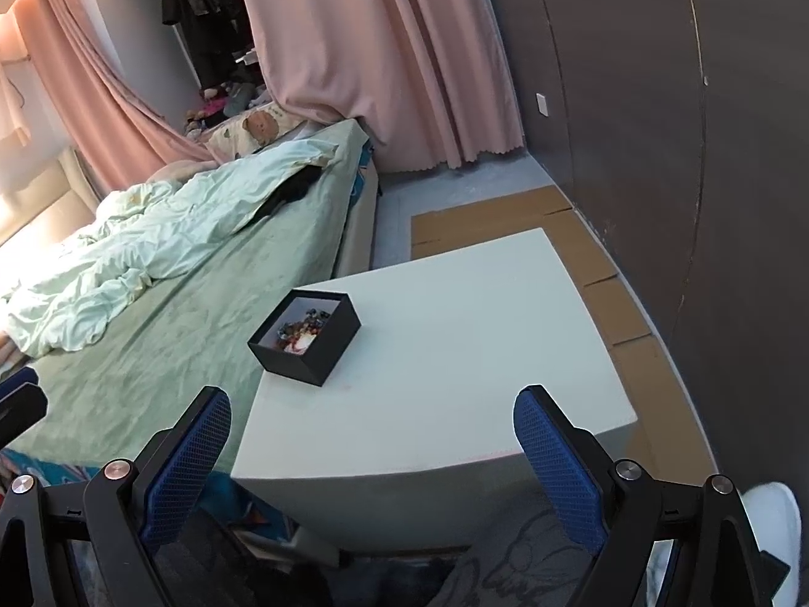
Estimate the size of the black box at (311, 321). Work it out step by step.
Actual size ≈ 13.2 cm
Endpoints: (278, 373), (330, 292)
Size in the image = √((330 − 278)² + (373 − 292)²) = 96 px
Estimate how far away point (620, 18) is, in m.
0.519
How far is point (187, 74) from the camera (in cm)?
230.1
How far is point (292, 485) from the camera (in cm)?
37.2
